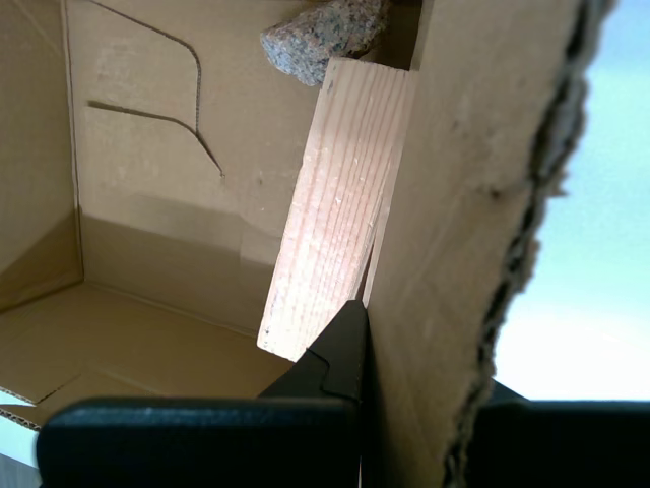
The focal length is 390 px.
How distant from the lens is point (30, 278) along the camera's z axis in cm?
25.6

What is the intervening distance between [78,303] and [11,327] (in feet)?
0.13

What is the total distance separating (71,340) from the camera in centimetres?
22.8

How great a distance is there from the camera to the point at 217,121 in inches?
8.90

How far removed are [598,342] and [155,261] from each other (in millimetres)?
268

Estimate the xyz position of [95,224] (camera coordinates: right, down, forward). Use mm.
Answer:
(-168, -17, 274)

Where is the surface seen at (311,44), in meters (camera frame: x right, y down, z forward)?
(-0.009, -0.078, 0.150)

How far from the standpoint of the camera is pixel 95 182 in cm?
26.4

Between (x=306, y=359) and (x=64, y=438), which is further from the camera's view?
(x=306, y=359)

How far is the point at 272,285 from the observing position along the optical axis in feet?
0.55

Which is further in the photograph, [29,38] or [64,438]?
[29,38]

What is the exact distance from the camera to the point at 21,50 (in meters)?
0.22

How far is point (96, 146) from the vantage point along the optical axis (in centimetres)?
25.6

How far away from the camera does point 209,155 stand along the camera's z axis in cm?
23.4

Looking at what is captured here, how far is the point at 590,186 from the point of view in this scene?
7.17 inches

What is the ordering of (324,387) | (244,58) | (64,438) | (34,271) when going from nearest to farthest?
(64,438)
(324,387)
(244,58)
(34,271)

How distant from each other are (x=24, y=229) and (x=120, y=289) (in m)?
0.07

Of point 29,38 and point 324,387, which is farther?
point 29,38

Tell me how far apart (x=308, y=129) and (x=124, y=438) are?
19.4cm

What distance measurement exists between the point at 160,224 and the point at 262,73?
0.388ft

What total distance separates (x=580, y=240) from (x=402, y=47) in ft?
0.41

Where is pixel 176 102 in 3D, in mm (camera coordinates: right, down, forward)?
(-93, -86, 231)

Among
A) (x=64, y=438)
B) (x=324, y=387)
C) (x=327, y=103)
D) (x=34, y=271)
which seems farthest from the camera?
(x=34, y=271)
